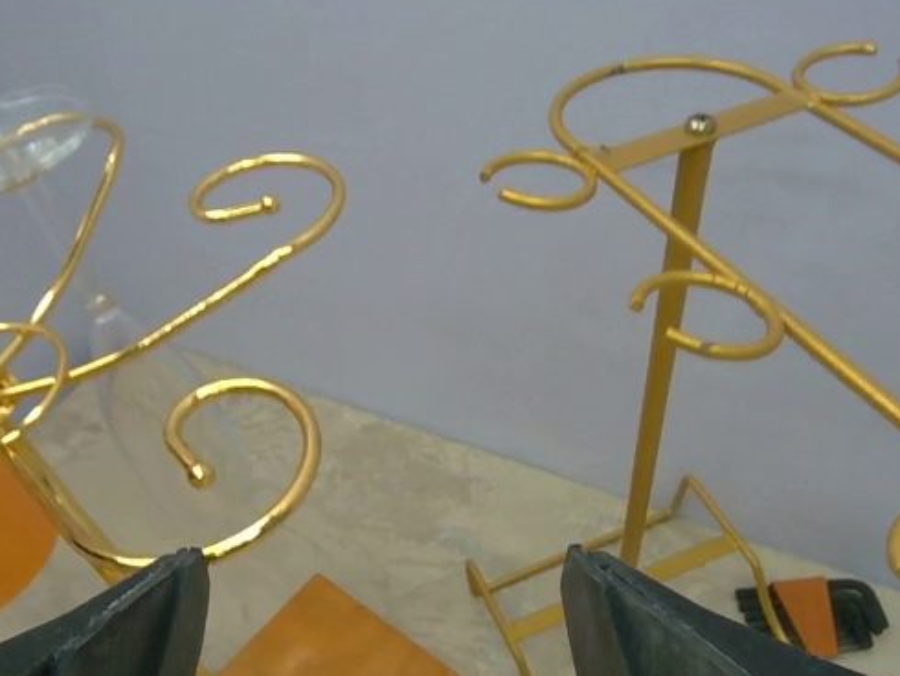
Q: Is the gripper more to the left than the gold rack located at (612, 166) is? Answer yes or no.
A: yes
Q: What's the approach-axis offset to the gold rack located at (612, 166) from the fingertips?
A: 0.141 meters
